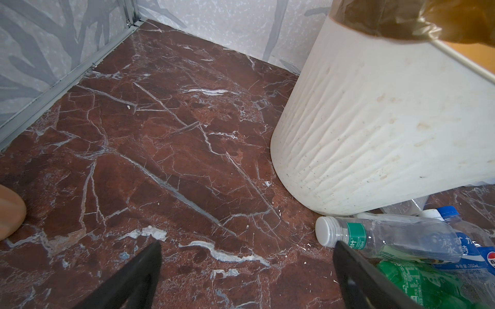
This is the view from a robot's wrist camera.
If you kept only the pixel columns with index below width / 2, would the white cap at [327, 226] still be visible?
=> no
After a horizontal flip of this photo, the gripper would be on which side of the plastic bottle at [387, 236]: right or left?
=> right
